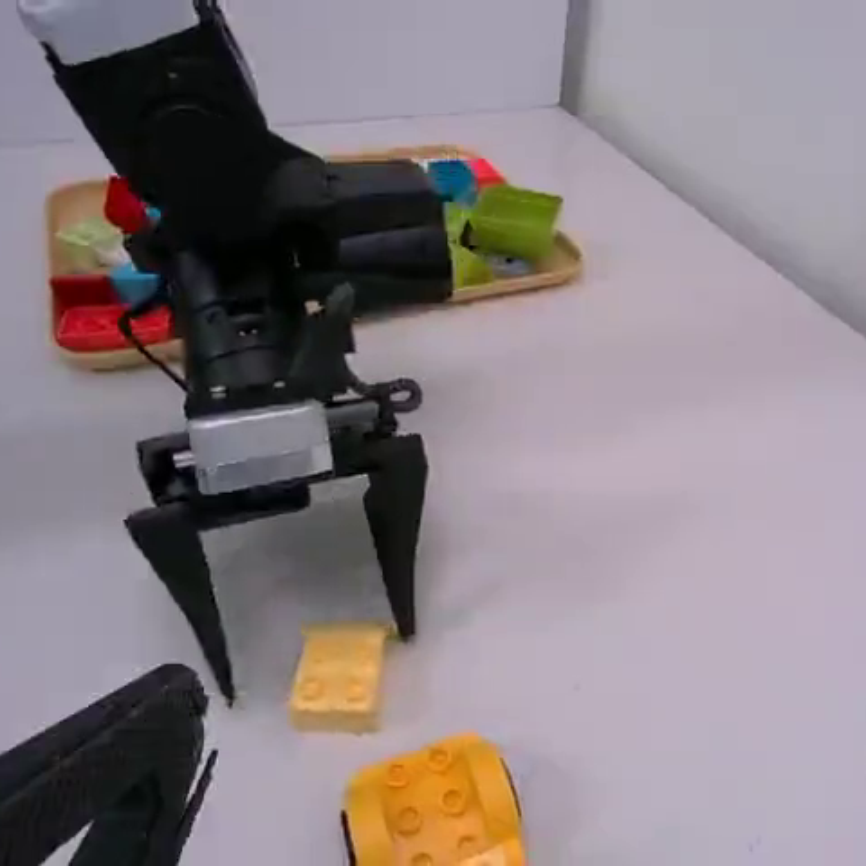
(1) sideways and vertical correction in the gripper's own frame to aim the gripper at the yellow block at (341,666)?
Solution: left: 8cm / down: 14cm
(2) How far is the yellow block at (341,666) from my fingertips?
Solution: about 22cm
